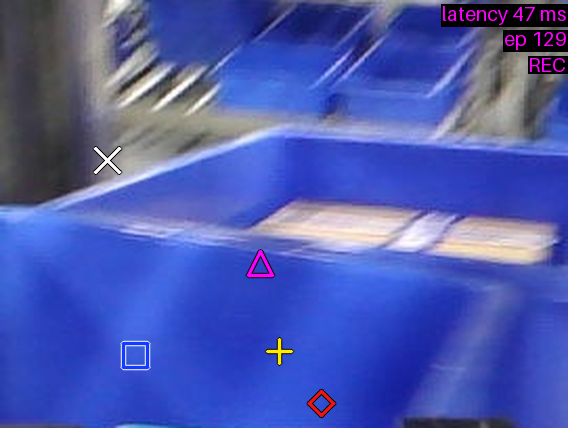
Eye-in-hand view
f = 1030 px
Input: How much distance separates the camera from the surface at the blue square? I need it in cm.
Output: 63.7
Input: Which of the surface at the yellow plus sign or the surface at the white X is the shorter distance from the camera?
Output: surface at the yellow plus sign
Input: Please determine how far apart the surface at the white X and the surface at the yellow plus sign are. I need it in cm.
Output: 41.7
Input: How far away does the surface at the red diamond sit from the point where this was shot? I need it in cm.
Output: 59.8
